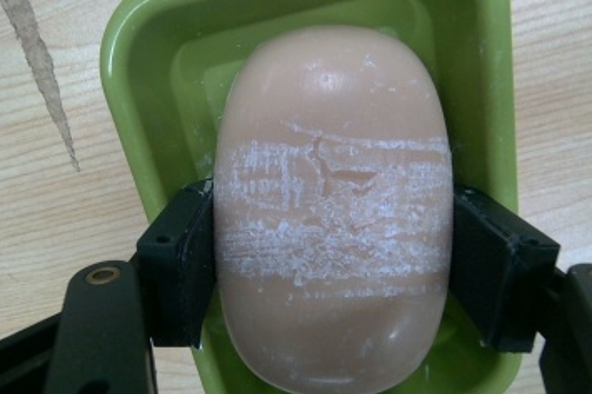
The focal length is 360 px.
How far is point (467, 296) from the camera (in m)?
0.08
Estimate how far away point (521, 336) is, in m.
0.07
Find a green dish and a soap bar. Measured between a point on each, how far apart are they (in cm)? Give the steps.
Green dish: at (179, 45), depth ~ 10.3 cm
Soap bar: at (332, 169), depth ~ 7.1 cm
Difference in the image plane ~ 5.5 cm
Depth difference = 10.3 - 7.1 = 3.2 cm
Total distance = sqrt(difference in the image plane**2 + depth difference**2) = sqrt(5.5**2 + 3.2**2) = 6.4 cm
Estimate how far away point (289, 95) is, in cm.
7.2
